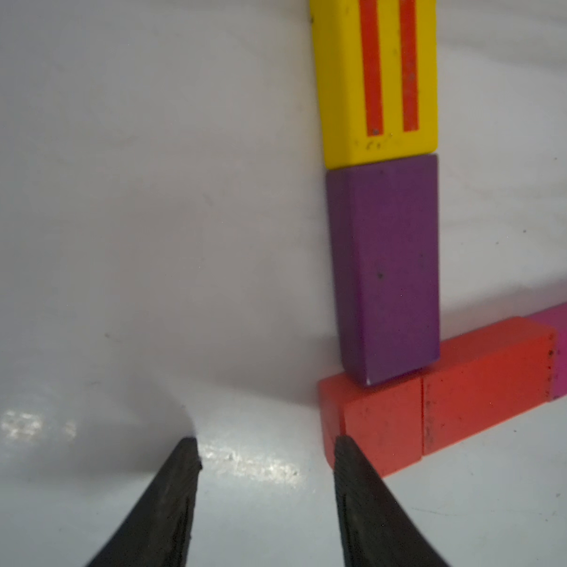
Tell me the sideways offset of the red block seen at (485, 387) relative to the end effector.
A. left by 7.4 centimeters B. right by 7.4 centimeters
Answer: B
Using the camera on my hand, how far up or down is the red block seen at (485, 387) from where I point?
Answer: up by 0.8 centimeters
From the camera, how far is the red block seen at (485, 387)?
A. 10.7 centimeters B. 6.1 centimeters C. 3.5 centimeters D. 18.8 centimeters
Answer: A
